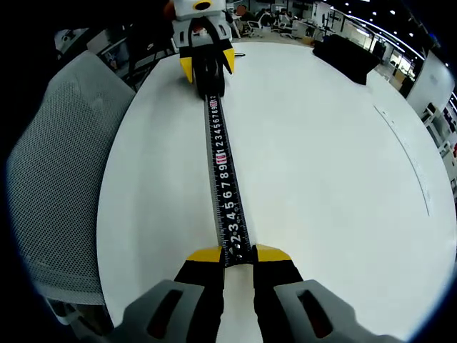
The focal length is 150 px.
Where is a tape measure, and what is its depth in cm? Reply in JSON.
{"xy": [229, 214], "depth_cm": 13.1}
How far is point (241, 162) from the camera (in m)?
0.166
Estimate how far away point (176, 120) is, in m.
0.208
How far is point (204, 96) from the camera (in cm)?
21.7
